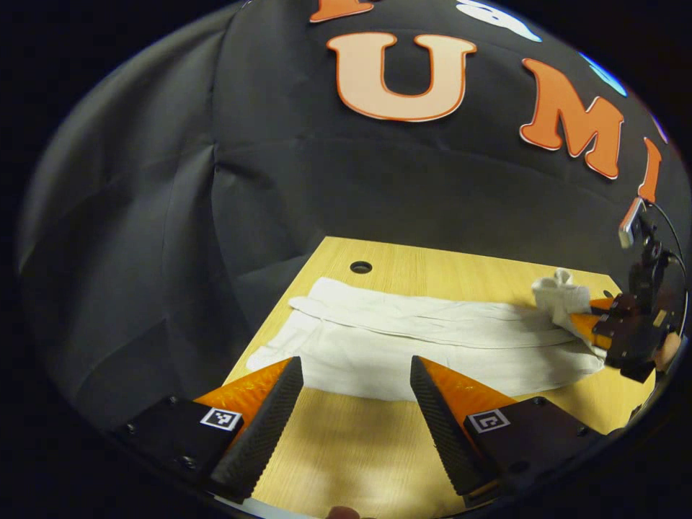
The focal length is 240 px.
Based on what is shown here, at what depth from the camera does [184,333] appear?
1.667 feet

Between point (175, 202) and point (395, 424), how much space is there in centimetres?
67.7

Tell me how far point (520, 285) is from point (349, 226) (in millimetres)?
500

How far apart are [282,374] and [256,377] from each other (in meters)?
0.016

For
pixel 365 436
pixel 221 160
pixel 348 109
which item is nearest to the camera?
pixel 365 436

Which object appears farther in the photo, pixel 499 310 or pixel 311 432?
pixel 499 310

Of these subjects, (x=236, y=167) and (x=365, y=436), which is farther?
(x=236, y=167)

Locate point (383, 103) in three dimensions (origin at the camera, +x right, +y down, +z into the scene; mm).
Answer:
(65, -334, 336)

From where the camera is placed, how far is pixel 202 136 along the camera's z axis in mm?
436

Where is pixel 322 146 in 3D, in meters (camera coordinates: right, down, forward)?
(-0.054, -0.277, 0.444)

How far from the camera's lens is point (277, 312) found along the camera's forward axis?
44.0 centimetres

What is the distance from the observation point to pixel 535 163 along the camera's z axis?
327 millimetres

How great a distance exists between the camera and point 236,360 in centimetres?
68.1

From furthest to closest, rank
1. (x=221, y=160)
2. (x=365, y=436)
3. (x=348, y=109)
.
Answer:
(x=221, y=160), (x=348, y=109), (x=365, y=436)

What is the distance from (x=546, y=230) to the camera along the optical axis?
0.429 m

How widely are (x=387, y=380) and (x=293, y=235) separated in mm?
497

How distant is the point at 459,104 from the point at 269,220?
559mm

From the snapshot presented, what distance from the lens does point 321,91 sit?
34.1 centimetres

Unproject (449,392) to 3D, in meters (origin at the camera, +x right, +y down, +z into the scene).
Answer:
(0.050, 0.075, 0.088)

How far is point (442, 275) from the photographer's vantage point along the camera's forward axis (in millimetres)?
542

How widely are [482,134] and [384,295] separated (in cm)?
43.4

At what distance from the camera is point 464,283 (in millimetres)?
515

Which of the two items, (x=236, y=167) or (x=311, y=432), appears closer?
(x=311, y=432)
